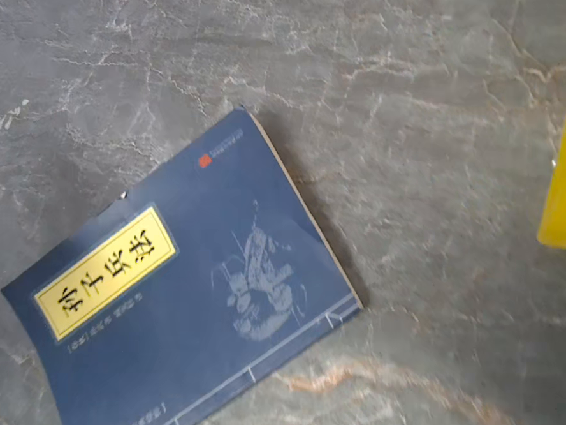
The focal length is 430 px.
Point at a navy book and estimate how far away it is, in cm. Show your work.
Pixel: (197, 284)
Edges: (48, 381), (304, 206)
Apparent size = sqrt((304 - 48)^2 + (381 - 206)^2) = 310 px
Physical size: about 18.6 cm
Distance = focal length * physical size / apparent size = 430 * 18.6 / 310 = 25.8 cm
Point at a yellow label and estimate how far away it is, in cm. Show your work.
Pixel: (137, 249)
Edges: (46, 317), (165, 228)
Apparent size = sqrt((165 - 46)^2 + (317 - 228)^2) = 149 px
Physical size: about 9.4 cm
Distance = focal length * physical size / apparent size = 430 * 9.4 / 149 = 27.1 cm
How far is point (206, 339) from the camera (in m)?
0.236
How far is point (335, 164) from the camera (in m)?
0.248
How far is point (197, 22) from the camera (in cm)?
31.4
